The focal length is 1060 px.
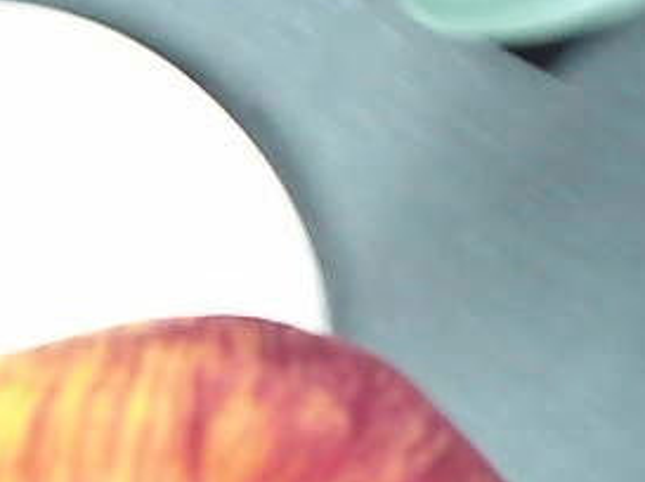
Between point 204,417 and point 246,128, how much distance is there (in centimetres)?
27.3

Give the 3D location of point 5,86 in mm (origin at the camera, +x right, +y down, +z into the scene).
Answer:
(-98, -48, 325)

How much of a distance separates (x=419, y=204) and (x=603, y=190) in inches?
2.37

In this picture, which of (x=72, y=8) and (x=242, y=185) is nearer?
(x=242, y=185)

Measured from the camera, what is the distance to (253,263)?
328 mm

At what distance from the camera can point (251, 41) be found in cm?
35.6

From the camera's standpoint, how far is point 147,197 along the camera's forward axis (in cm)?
33.5

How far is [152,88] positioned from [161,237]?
46mm

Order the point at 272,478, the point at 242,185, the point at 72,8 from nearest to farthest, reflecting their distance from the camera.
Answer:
1. the point at 272,478
2. the point at 242,185
3. the point at 72,8

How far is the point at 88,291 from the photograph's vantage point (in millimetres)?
333

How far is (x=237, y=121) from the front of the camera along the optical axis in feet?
1.151

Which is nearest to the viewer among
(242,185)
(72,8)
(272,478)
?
(272,478)

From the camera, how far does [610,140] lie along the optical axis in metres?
0.368

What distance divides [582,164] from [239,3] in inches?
4.86

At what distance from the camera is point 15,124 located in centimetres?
33.0

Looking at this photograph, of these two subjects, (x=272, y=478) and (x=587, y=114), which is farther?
(x=587, y=114)

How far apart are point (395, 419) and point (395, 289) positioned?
0.260 metres

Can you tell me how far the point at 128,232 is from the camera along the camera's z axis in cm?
33.6

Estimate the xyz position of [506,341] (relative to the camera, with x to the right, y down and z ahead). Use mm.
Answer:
(59, 33, 352)

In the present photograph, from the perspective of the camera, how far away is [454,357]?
1.146 feet

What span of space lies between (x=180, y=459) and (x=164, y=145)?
0.843 feet

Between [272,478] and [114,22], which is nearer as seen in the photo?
[272,478]

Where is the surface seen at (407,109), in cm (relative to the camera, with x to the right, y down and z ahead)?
(2.7, -4.3, 36.0)
